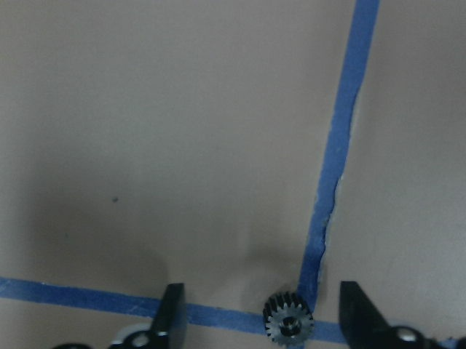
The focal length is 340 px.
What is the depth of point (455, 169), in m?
0.150
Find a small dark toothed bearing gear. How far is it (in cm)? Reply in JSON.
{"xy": [288, 320], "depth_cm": 15.1}
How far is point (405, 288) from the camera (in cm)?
15.8
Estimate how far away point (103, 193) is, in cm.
15.1
